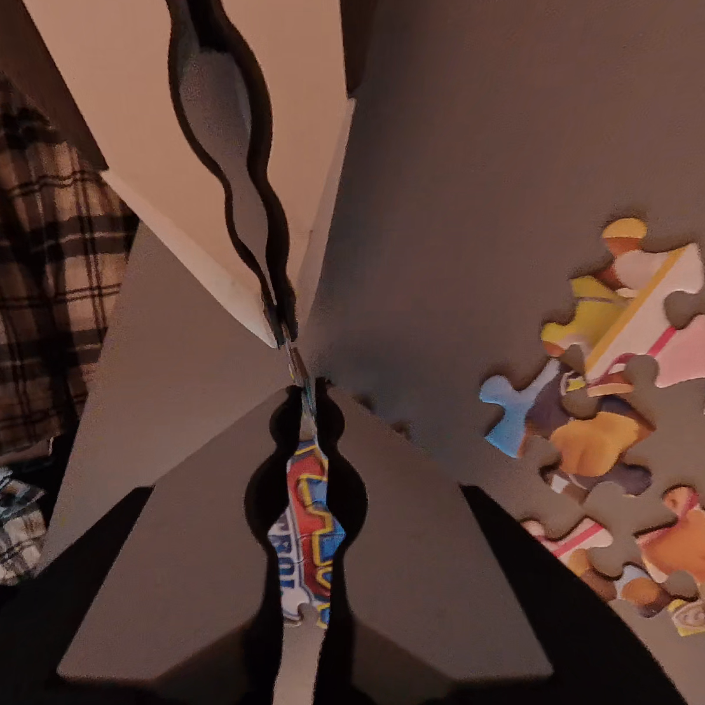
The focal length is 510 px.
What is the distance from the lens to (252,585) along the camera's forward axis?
6.9 cm

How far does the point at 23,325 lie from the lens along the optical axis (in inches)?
12.55

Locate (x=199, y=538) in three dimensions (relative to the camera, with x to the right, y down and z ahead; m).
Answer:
(-0.025, 0.030, 0.077)

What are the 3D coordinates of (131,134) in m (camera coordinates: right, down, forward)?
(-0.048, -0.045, 0.114)

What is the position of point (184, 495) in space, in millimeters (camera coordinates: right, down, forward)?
(-31, 26, 86)

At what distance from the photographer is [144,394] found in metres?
0.208

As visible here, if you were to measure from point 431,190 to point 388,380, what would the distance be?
0.062 m

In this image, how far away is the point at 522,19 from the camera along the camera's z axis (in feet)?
0.560

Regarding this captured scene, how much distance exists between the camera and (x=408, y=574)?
74 mm

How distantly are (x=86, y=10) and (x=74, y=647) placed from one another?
0.112 m

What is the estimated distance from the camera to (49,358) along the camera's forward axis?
0.334 meters

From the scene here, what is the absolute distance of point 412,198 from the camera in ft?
0.590

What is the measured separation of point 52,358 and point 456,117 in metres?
0.296

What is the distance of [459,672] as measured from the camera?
60 mm

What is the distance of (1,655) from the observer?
0.056 m
